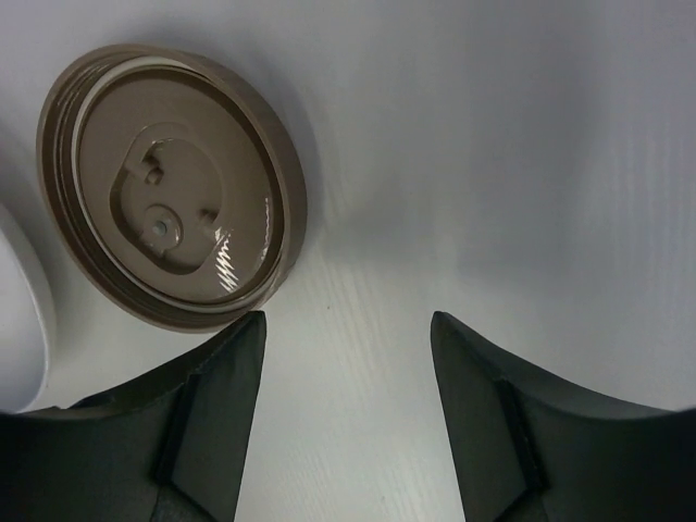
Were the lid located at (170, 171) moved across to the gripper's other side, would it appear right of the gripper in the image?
yes
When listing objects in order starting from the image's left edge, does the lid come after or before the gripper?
before
